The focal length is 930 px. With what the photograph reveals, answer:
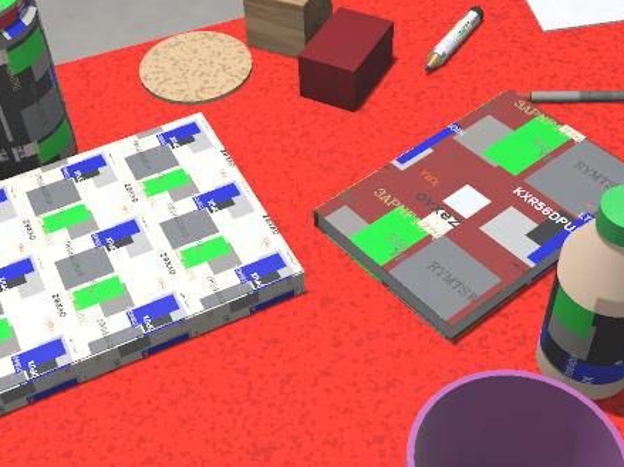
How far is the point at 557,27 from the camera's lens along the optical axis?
75.9 cm

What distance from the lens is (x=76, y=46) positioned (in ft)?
6.547

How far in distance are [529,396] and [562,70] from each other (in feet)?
1.214

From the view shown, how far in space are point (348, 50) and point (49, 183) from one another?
23.8cm

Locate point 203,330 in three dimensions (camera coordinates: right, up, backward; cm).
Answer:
(-6.6, -5.9, -56.6)

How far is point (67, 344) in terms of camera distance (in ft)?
1.772

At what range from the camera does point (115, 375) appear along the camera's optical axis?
548mm

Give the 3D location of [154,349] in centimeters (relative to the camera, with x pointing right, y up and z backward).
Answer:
(-9.5, -7.0, -55.7)

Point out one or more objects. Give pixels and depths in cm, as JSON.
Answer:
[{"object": "bottle", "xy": [606, 294], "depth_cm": 46.4}, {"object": "block", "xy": [346, 58], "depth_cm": 68.3}]

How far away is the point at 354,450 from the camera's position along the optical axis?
511 mm

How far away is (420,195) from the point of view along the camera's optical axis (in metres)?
0.617

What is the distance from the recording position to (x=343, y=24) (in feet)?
2.334

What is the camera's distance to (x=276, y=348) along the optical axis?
1.831 feet

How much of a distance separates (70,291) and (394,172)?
0.747ft
